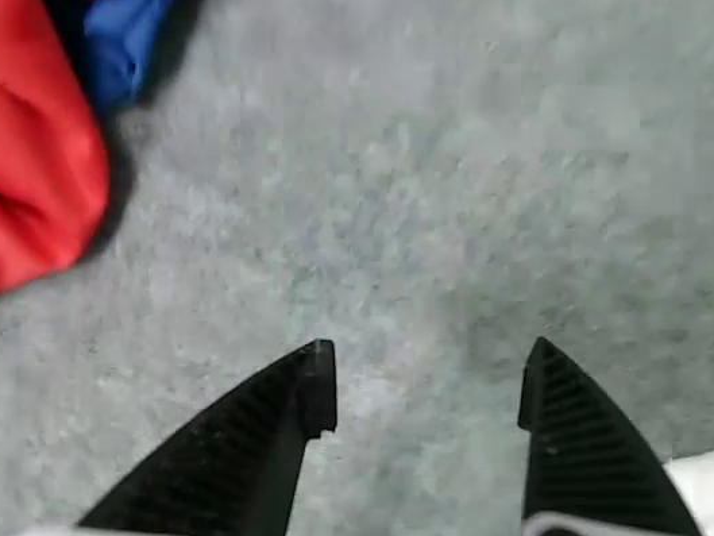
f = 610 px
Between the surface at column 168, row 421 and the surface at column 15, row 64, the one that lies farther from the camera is the surface at column 168, row 421.
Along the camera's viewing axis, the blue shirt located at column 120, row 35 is 16.2cm out.
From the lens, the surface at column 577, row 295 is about 17.3cm away.
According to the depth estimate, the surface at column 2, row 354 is 19.0cm from the camera.
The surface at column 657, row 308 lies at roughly 17.2cm from the camera.
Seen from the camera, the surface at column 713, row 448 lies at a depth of 17.4cm.
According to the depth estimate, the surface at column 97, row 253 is 18.4cm from the camera.
